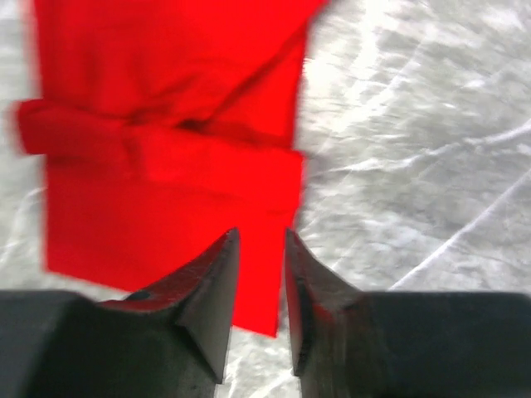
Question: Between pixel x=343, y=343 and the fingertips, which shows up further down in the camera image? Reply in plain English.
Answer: In the camera image, pixel x=343, y=343 appears further down.

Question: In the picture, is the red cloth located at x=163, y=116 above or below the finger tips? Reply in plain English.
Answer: The red cloth located at x=163, y=116 appears above the finger tips in the picture.

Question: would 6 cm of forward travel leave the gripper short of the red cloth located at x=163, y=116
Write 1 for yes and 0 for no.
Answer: 1

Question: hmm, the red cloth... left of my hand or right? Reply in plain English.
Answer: I'm going with left.

